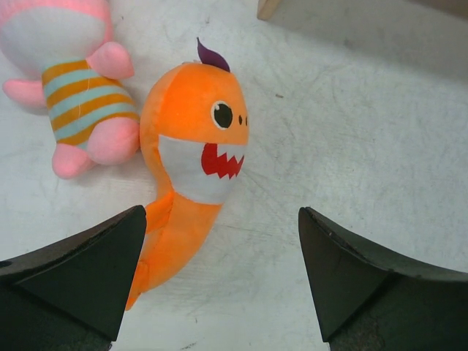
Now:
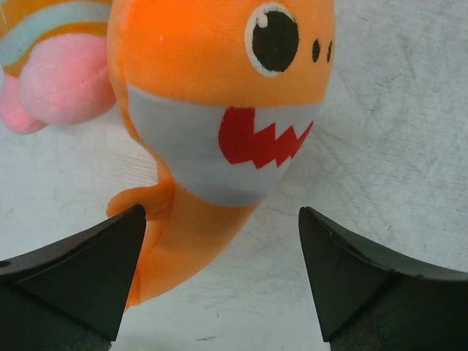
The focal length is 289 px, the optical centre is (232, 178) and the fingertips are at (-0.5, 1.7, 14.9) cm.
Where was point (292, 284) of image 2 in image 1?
[249, 283]
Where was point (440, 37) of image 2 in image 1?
[302, 117]
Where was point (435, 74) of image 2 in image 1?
[305, 136]
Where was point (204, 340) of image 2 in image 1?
[187, 348]
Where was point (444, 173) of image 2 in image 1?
[325, 191]
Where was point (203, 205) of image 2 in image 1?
[192, 204]
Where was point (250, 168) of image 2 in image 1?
[216, 177]
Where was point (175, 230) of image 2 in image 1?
[172, 228]
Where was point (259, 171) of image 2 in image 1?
[220, 180]
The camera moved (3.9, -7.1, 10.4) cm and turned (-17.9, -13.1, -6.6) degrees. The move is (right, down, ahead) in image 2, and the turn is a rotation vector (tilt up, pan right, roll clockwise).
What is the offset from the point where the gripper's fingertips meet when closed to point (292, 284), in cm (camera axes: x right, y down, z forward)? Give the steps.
Match in image 1: (249, 283)
Lens distortion: small
Corrected for the turn = (249, 283) rotated by (17.9, 13.1, 6.6) degrees = (308, 195)
Parallax in y = 195 − 284 = -89 px
Pixels from centre = 195 − 178 = 17 px
Depth = (focal length × move down − pixels from centre × move ahead) / parallax = (289 × (-7.1) − 17 × 10.4) / (-89) = (-2051.9 − 176.8) / (-89) = -2228.7 / (-89) = 25.0 cm
Right of the camera = (x − centre x) × depth / focal length = (292 − 232) × 25.0 / 289 = 5.2 cm
Down from the camera = (y − centre y) × depth / focal length = (284 − 178) × 25.0 / 289 = 9.2 cm
Offset = (right, down, depth) − fingertips = (5.2, 9.2, 25.0) − (-0.5, 1.7, 14.9) = (5.7, 7.5, 10.1) cm
Between the fingers? no
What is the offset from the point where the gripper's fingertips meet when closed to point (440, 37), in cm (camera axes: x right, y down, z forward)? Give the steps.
Match in image 1: (302, 117)
Lens distortion: small, but the shift is too small to rely on once the turn is undone
Estimated depth ≈ 19.3 cm
Right of the camera ≈ 14.1 cm
Down from the camera ≈ -9.6 cm
Offset = (right, down, depth) − fingertips = (14.1, -9.6, 19.3) − (-0.5, 1.7, 14.9) = (14.6, -11.3, 4.4) cm
Between the fingers? no
